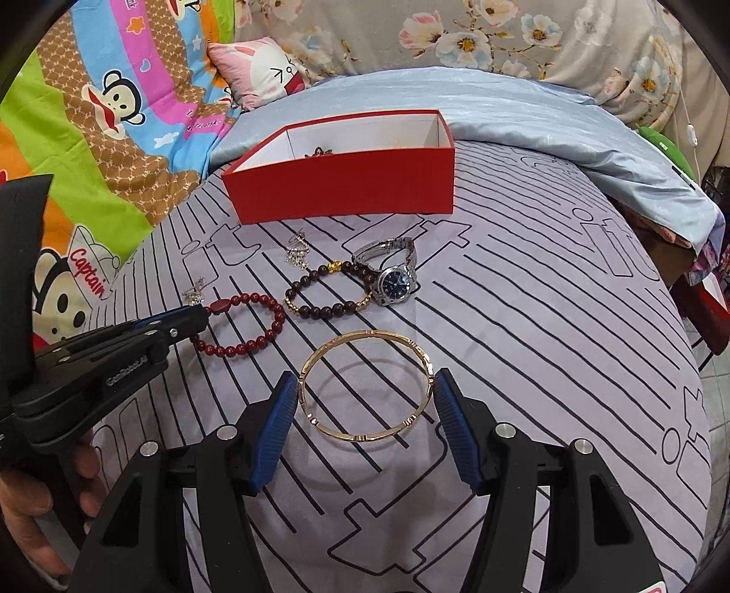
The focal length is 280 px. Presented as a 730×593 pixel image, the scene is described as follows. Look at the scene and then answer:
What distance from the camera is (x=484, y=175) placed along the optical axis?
290 millimetres

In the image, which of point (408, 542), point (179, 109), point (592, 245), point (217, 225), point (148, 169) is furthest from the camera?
point (179, 109)

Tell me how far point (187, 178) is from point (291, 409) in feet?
1.780

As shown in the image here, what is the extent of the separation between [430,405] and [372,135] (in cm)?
36.3

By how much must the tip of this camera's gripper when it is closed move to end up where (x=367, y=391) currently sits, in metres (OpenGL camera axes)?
(-0.001, -0.011, -0.025)

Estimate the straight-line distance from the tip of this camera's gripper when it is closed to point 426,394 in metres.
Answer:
0.036

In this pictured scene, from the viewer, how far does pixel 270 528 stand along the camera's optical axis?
4.12 inches

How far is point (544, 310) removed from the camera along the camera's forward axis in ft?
0.543

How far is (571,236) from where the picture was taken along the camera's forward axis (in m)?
0.207

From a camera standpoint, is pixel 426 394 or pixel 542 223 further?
pixel 542 223

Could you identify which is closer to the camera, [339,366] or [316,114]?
[339,366]

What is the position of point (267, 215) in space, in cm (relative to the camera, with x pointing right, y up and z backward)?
(-10.5, 9.7, -27.6)

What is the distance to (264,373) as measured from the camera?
0.170 m

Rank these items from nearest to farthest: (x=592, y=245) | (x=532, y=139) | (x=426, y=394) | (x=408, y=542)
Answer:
(x=408, y=542)
(x=426, y=394)
(x=592, y=245)
(x=532, y=139)

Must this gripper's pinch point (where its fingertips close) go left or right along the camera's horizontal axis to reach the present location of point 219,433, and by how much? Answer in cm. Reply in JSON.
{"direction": "left", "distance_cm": 4.6}

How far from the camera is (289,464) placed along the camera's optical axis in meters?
0.130

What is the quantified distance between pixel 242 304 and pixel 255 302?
0.013m

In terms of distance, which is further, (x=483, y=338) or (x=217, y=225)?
(x=217, y=225)

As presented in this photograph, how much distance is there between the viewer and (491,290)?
184mm

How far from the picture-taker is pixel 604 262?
0.180 meters

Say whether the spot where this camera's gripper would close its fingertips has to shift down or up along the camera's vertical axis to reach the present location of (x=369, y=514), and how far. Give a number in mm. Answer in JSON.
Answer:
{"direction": "down", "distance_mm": 62}

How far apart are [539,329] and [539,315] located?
0.011m

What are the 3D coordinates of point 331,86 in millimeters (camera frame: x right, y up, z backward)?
(-131, 812, -802)

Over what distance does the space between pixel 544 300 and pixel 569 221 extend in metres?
0.122

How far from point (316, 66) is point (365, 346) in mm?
1276

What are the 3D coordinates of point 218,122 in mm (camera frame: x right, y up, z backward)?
(-368, 458, -522)

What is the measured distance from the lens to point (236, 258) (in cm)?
25.1
